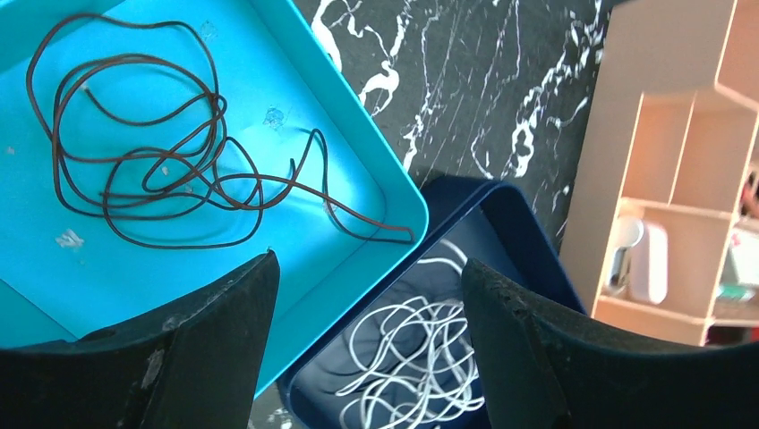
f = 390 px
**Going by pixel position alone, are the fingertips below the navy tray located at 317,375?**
no

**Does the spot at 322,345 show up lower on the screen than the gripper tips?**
yes

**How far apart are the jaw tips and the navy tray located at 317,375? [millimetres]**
146 mm

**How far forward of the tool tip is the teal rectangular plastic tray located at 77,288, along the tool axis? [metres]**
0.017 m

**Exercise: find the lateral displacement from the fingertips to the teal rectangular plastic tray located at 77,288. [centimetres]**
left by 15.1 cm

